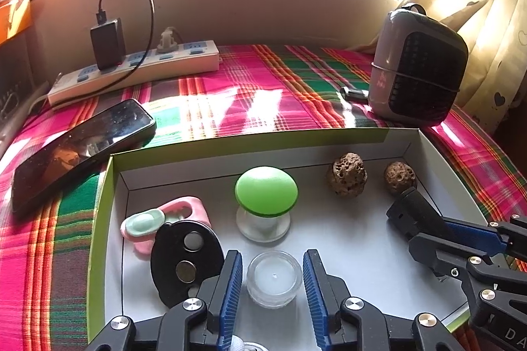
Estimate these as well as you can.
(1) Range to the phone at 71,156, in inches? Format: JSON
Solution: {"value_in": 6.3}
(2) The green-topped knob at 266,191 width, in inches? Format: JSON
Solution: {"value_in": 1.3}
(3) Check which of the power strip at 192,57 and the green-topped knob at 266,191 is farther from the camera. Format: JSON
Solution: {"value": "power strip"}
